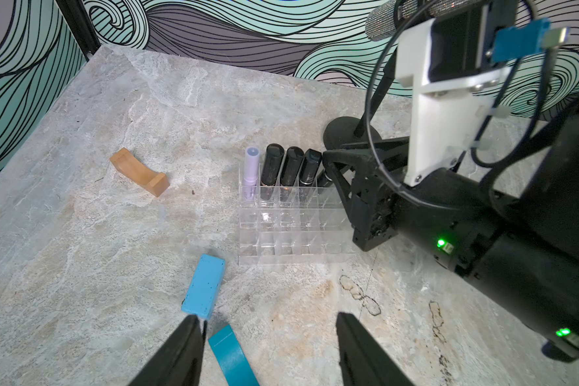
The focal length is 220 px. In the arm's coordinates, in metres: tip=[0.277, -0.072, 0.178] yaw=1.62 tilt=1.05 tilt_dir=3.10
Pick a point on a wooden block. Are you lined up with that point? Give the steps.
Wooden block: pixel (138, 172)
Spot straight below the gripper: (245, 341)
Error right in the picture ≈ -0.158 m
Error up in the picture ≈ 0.186 m
Picture right, in the arm's axes = (cos(yaw), sin(yaw)) = (cos(1.62), sin(1.62)) = (-0.049, 0.999)
Picture up, in the arm's axes = (-sin(yaw), cos(yaw)) = (-0.999, -0.049)
Move = error right × picture right + error up × picture up = -0.158 × (-0.049, 0.999) + 0.186 × (-0.999, -0.049) = (-0.178, -0.167) m
Goal = tip + move = (0.277, -0.072) + (-0.178, -0.167) = (0.099, -0.239) m
Distance to move = √((-0.178)² + (-0.167)²) = 0.244 m
Lined up (within 0.02 m)? 0.244 ≥ 0.02, so no
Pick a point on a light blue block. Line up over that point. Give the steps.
Light blue block: pixel (204, 287)
Spot straight below the gripper: (245, 341)
Error right in the picture ≈ -0.048 m
Error up in the picture ≈ 0.045 m
Picture right, in the arm's axes = (cos(yaw), sin(yaw)) = (cos(1.62), sin(1.62)) = (-0.049, 0.999)
Picture up, in the arm's axes = (-sin(yaw), cos(yaw)) = (-0.999, -0.049)
Move = error right × picture right + error up × picture up = -0.048 × (-0.049, 0.999) + 0.045 × (-0.999, -0.049) = (-0.043, -0.050) m
Goal = tip + move = (0.277, -0.072) + (-0.043, -0.050) = (0.234, -0.122) m
Distance to move = √((-0.043)² + (-0.050)²) = 0.066 m
Lined up already (within 0.02 m)? 0.066 ≥ 0.02, so no
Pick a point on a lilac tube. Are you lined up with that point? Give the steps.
Lilac tube: pixel (251, 167)
Spot straight below the gripper: (245, 341)
Error right in the picture ≈ -0.007 m, after correcting for the viewing angle (in raw pixels, the point is right of the landing spot)
Error up in the picture ≈ 0.154 m
Picture right, in the arm's axes = (cos(yaw), sin(yaw)) = (cos(1.62), sin(1.62)) = (-0.049, 0.999)
Picture up, in the arm's axes = (-sin(yaw), cos(yaw)) = (-0.999, -0.049)
Move = error right × picture right + error up × picture up = -0.007 × (-0.049, 0.999) + 0.154 × (-0.999, -0.049) = (-0.154, -0.015) m
Goal = tip + move = (0.277, -0.072) + (-0.154, -0.015) = (0.123, -0.087) m
Distance to move = √((-0.154)² + (-0.015)²) = 0.155 m
Lined up (within 0.02 m)? 0.155 ≥ 0.02, so no
